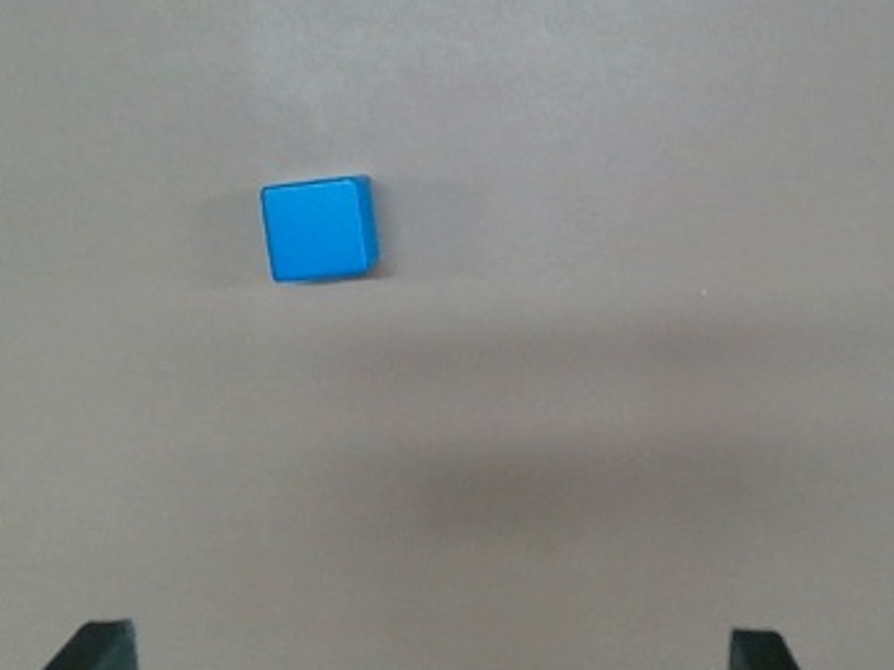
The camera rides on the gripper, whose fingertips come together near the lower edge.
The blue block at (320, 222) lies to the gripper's left.
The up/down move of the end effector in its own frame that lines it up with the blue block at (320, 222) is 0.051 m up.
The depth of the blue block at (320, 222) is 0.515 m.
